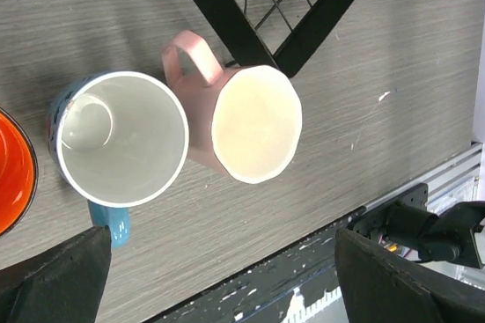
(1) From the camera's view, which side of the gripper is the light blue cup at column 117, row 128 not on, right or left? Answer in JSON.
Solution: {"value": "right"}
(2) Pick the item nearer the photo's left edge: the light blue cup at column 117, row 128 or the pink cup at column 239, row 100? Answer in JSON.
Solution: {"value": "the light blue cup"}
